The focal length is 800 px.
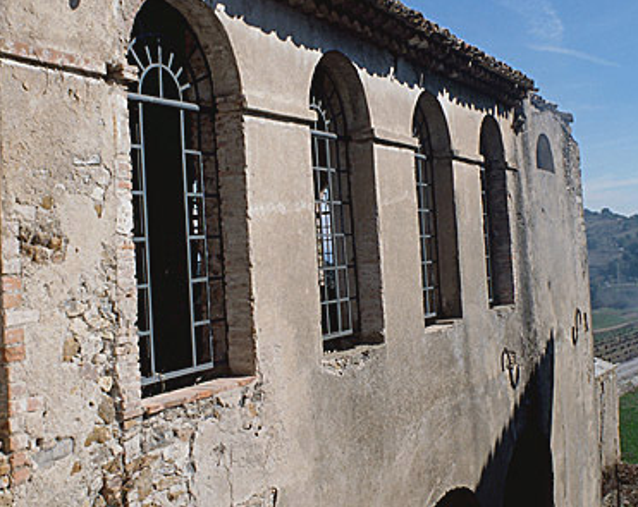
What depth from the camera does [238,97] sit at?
572cm

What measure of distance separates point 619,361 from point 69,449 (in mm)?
55396

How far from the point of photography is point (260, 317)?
5.83 meters

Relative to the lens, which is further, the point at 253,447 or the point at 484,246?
the point at 484,246

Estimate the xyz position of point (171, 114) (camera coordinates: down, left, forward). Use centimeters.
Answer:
(-116, 123, 661)

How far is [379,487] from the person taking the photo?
23.8 ft

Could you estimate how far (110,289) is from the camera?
4.51 meters

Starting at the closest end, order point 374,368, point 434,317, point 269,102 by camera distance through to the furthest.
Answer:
point 269,102, point 374,368, point 434,317

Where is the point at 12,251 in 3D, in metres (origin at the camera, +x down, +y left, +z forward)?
(-0.01, 1.52, 3.97)

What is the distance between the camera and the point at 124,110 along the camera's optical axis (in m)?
4.70

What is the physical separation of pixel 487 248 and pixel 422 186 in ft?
7.48

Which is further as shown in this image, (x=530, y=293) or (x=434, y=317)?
(x=530, y=293)

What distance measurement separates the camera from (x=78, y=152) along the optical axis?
435 cm

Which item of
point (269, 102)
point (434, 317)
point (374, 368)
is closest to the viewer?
point (269, 102)

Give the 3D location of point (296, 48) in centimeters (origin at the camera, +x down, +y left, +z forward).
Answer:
(-168, 18, 647)

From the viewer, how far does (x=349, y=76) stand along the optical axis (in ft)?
24.4

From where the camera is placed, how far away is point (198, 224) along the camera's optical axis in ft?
21.7

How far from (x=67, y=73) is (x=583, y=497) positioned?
39.4 feet

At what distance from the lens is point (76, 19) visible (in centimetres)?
436

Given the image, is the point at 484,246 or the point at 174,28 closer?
the point at 174,28

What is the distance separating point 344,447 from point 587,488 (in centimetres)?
868

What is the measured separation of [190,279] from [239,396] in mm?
878

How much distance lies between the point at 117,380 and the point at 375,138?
3.96 meters
